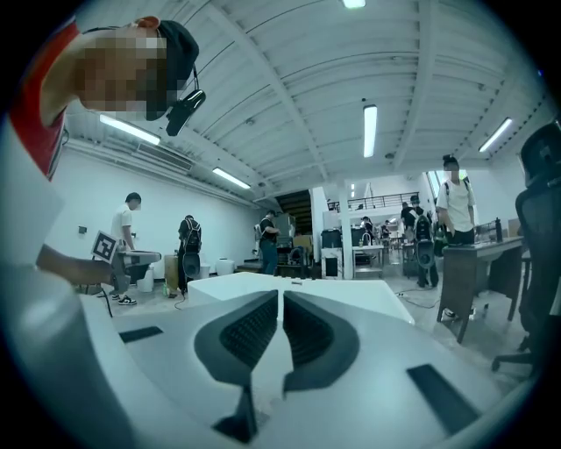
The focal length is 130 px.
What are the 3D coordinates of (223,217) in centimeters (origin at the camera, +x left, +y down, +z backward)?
(208.5, -27.9, -439.0)

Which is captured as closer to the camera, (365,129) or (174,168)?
(365,129)

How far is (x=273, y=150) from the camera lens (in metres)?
2.677

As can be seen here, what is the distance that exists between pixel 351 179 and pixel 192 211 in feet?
15.441

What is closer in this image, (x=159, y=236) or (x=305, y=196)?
(x=159, y=236)

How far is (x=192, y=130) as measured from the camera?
1.839m

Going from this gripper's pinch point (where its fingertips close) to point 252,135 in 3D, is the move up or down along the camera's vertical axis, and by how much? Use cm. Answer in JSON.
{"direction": "up", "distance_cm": 177.9}

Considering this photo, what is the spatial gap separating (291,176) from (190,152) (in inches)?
108.24

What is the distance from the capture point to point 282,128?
6.795 feet

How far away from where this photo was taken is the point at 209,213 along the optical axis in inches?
156.04

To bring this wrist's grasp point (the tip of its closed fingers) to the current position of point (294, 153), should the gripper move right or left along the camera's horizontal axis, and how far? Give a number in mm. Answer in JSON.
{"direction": "right", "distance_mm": 283}

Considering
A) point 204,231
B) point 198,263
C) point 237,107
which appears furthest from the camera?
point 204,231

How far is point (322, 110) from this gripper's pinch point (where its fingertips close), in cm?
252.1

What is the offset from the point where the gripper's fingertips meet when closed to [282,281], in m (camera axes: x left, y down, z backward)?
(-0.006, 0.502, -1.169)

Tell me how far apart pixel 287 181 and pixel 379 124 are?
2.953 m

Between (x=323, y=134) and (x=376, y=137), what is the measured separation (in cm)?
111.7

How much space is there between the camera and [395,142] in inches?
81.26

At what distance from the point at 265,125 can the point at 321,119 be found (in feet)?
3.197

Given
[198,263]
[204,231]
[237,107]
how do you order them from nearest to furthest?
[237,107] < [198,263] < [204,231]

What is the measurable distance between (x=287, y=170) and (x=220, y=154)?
1643 millimetres

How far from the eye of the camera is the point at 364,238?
310.8cm

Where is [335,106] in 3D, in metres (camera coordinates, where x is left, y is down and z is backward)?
(-0.814, -1.854, -1.564)

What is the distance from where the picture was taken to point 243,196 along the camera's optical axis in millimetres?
4875

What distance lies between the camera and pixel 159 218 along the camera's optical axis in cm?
262.6

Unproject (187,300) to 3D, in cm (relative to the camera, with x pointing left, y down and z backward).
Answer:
(159.4, 124.1, -175.5)

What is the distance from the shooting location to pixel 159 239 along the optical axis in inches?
101.66

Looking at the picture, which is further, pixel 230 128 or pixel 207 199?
pixel 207 199
